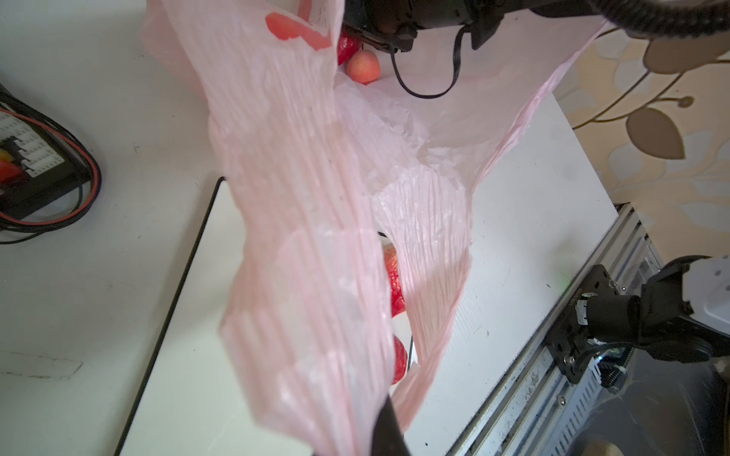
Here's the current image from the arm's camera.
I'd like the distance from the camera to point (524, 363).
336 mm

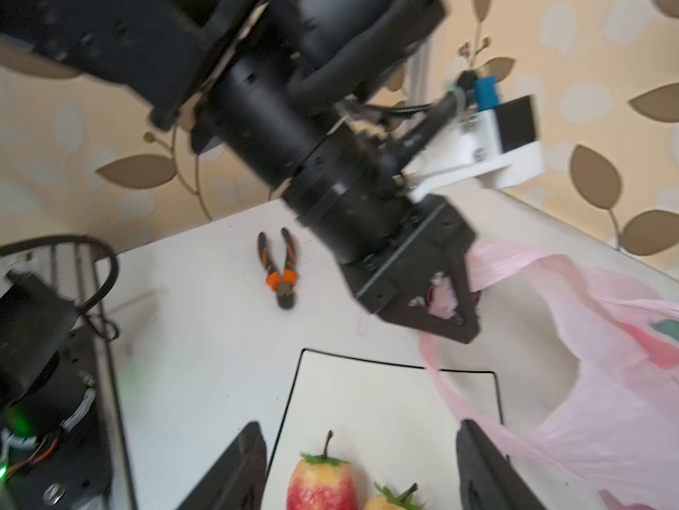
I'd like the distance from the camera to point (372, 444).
318 mm

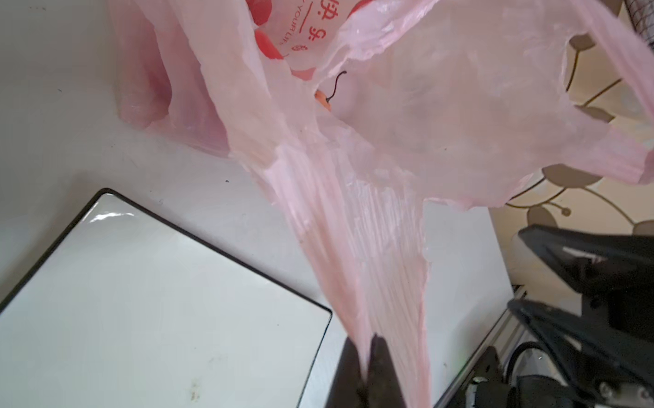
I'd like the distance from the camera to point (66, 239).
222 mm

